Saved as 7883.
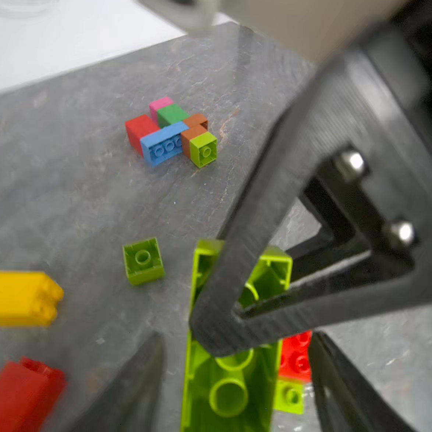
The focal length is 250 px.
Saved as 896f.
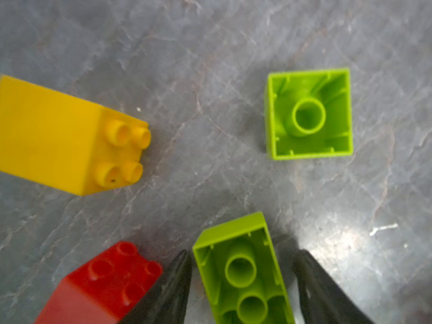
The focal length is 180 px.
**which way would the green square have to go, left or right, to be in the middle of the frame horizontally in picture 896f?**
Left.

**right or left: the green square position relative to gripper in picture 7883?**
Left.

